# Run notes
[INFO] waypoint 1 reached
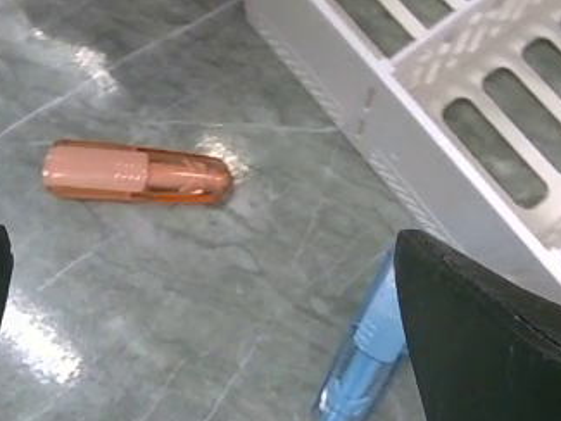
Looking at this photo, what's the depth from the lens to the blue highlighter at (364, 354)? 286mm.
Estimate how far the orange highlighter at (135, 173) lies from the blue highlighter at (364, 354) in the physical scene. 126mm.
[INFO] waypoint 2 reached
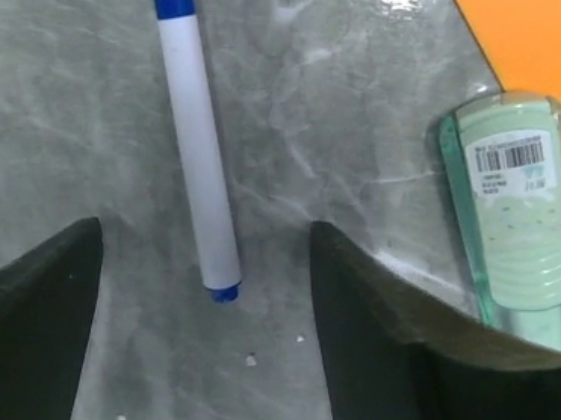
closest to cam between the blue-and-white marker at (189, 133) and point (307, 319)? The blue-and-white marker at (189, 133).
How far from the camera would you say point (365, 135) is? 144mm.
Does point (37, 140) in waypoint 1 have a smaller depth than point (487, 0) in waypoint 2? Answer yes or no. No.
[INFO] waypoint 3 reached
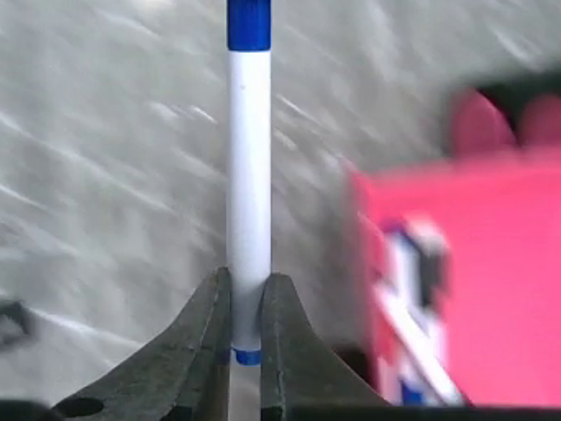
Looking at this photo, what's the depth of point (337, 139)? 368mm.
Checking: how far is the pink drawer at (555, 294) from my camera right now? 287mm.
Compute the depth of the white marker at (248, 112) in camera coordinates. 127mm.
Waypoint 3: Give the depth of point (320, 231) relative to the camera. 379mm.
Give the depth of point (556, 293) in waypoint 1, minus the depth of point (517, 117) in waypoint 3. -110mm.
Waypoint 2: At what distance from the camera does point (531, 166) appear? 131mm.
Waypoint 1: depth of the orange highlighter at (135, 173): 301mm.
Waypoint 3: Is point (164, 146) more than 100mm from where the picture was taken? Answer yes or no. Yes.
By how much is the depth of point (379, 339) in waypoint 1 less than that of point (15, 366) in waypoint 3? 49mm.
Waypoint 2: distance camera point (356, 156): 146mm.
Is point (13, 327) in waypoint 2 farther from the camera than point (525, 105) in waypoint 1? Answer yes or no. No.
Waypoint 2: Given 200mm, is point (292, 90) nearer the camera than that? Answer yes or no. Yes.
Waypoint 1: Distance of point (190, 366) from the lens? 299mm.
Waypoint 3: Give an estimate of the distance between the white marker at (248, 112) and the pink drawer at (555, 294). 213mm.
